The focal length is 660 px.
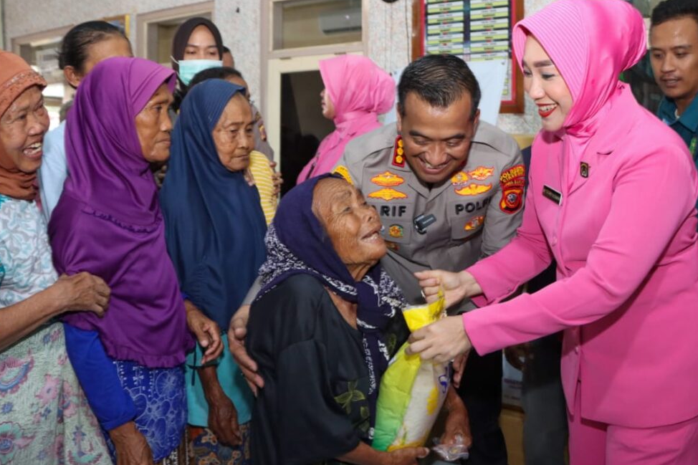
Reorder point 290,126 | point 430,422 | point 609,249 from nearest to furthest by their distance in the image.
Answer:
point 609,249, point 430,422, point 290,126

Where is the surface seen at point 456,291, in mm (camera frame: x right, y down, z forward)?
(293, 159, 1782)

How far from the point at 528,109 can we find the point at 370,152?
5.80 ft

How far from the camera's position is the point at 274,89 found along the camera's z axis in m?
4.64

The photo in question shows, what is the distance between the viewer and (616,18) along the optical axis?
4.68 feet

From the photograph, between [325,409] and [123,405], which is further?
[123,405]

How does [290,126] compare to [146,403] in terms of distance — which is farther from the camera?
[290,126]

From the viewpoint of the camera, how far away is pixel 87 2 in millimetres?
5699

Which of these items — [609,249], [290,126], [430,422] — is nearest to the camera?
[609,249]

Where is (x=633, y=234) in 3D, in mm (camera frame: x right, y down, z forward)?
(559, 4, 1281)

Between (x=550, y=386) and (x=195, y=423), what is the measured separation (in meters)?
1.18

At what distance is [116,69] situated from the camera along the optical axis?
1.83 meters

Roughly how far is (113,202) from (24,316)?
368 millimetres

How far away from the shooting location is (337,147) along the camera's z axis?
302 cm

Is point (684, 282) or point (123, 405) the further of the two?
point (123, 405)

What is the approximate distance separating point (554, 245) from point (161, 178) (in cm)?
149

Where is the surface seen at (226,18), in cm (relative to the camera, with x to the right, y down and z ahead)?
(-89, -156, 479)

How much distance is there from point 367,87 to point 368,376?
189cm

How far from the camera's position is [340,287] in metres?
1.55

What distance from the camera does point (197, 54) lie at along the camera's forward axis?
328 centimetres

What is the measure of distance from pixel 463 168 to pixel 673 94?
92 centimetres

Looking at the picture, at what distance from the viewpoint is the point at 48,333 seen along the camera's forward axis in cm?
166

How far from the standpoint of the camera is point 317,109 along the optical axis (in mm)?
4525
